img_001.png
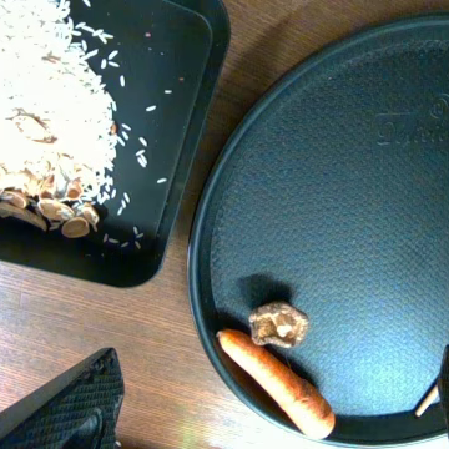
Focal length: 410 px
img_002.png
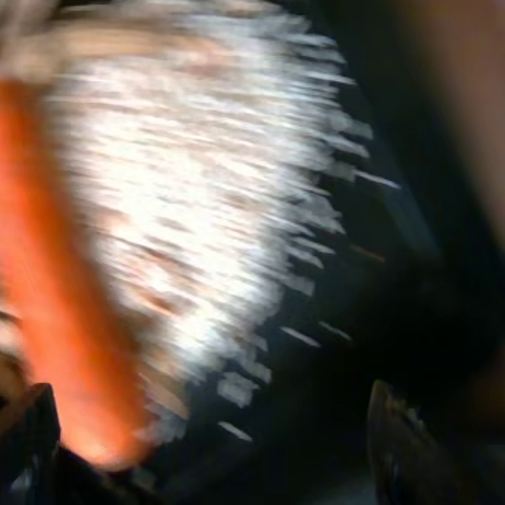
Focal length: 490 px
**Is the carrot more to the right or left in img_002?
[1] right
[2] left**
2

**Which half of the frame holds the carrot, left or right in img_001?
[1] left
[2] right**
2

